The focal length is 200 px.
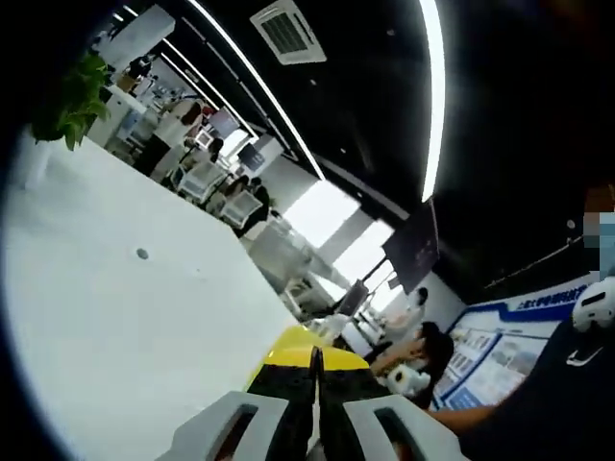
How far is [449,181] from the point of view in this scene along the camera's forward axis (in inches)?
86.92

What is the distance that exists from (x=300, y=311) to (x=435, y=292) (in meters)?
3.631

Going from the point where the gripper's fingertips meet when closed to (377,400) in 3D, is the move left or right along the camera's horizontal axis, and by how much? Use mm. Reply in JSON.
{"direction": "right", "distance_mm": 22}

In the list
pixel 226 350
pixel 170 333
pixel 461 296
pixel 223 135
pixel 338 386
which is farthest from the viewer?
pixel 461 296

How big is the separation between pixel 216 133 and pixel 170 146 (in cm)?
107.6

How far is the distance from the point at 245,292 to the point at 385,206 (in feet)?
12.556

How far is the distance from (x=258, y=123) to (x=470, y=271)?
7.274 meters

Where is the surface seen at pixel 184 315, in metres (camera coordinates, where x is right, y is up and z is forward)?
(-0.311, -0.150, 0.385)

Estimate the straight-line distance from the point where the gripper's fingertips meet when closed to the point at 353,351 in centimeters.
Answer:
82.8

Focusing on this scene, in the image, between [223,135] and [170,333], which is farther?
[223,135]

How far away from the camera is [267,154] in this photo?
5599 millimetres

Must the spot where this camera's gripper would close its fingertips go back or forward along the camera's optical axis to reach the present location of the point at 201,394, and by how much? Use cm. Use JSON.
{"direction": "forward", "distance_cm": 12.7}

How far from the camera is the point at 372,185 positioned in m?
4.163

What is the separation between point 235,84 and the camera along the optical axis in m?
3.782

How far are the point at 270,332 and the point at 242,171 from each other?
342.0 centimetres

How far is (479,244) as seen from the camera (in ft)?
8.433

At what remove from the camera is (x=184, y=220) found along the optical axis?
734 mm

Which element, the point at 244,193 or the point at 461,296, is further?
the point at 461,296

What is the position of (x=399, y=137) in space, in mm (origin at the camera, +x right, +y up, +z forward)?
(1149, 1606, 2396)

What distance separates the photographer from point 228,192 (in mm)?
2878

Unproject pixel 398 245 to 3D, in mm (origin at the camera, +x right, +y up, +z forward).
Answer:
(364, 26, 876)

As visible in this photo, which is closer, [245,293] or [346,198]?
[245,293]

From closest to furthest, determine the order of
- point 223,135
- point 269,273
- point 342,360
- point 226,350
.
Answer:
1. point 342,360
2. point 226,350
3. point 269,273
4. point 223,135

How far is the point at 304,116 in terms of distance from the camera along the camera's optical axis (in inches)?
140.41

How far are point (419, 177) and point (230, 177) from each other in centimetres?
324.3

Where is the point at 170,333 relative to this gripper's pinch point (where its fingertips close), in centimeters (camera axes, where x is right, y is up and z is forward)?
(-29.6, -11.7, 18.2)

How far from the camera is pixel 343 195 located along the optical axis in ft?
17.688
